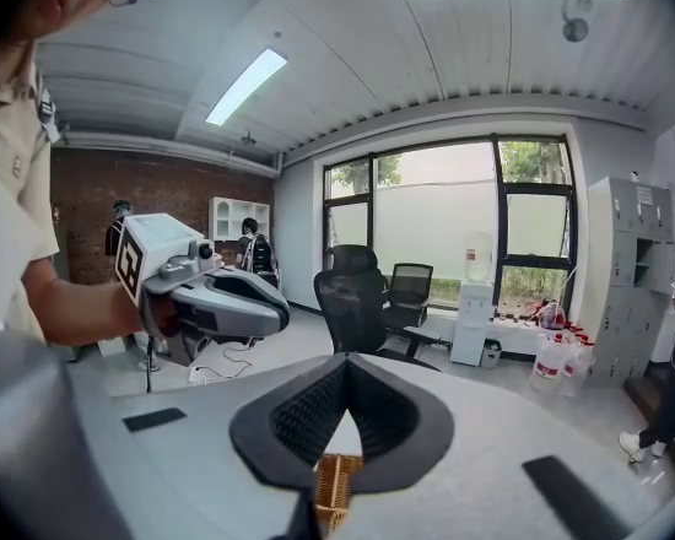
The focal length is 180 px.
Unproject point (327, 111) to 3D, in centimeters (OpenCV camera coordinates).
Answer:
(-16.0, -207.5, 196.5)

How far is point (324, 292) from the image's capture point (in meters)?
0.990

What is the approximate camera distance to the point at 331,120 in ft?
7.197

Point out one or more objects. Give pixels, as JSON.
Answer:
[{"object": "wicker", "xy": [335, 485]}]

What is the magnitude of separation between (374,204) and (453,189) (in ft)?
3.706

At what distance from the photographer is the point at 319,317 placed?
10.180ft

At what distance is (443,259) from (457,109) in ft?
6.038

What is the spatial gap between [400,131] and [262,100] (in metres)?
1.783

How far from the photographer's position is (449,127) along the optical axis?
161.2cm

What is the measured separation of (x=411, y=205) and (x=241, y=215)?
8.967 ft

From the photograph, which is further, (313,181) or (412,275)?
(313,181)

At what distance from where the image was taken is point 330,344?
2.250m

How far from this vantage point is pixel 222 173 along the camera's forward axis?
9.014 feet

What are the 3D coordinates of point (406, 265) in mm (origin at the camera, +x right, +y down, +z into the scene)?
(843, -50, 2163)

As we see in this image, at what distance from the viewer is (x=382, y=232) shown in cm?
266.9

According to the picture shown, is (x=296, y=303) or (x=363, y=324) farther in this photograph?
(x=296, y=303)

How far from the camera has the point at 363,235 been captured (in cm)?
286.9

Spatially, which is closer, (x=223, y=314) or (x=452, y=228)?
(x=223, y=314)
